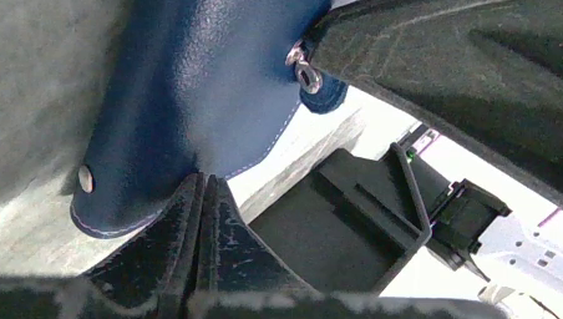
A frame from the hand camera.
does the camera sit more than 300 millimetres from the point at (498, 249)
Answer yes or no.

Yes

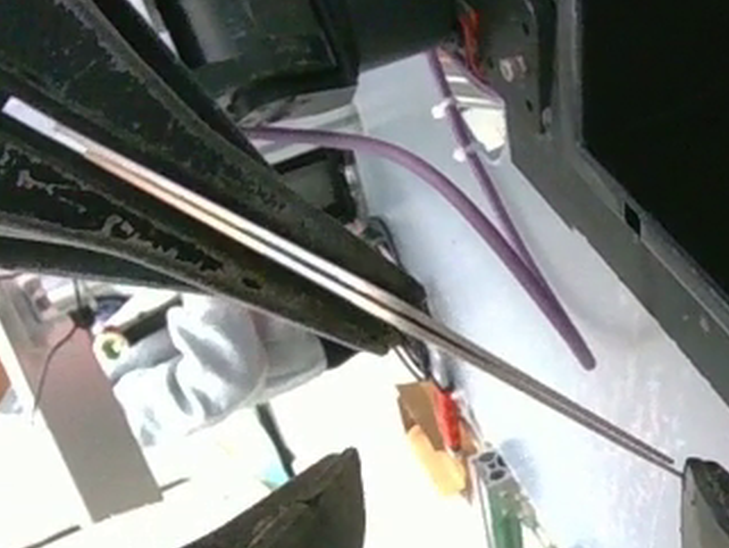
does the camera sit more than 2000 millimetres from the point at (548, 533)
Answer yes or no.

No

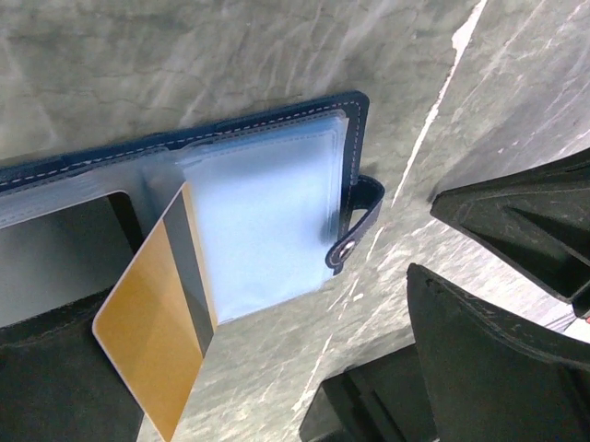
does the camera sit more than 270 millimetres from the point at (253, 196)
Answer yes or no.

No

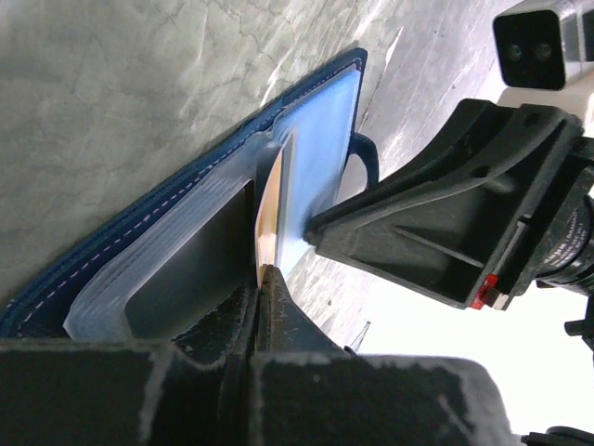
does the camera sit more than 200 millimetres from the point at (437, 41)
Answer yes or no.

Yes

